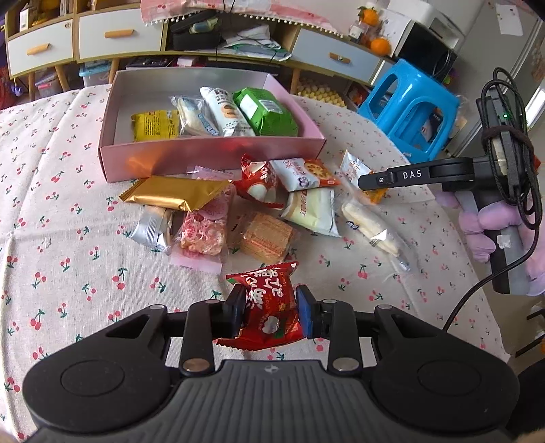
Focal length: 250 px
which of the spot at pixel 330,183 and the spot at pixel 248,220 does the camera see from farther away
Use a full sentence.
Of the spot at pixel 330,183 and the spot at pixel 248,220, the one farther from the camera is the spot at pixel 330,183.
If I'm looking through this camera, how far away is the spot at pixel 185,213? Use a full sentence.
Judging by eye, the spot at pixel 185,213 is 19.7 cm from the camera.
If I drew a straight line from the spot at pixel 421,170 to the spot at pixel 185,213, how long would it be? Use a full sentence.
The distance from the spot at pixel 421,170 to the spot at pixel 185,213 is 19.8 cm.
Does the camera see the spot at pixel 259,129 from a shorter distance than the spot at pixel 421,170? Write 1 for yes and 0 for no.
0
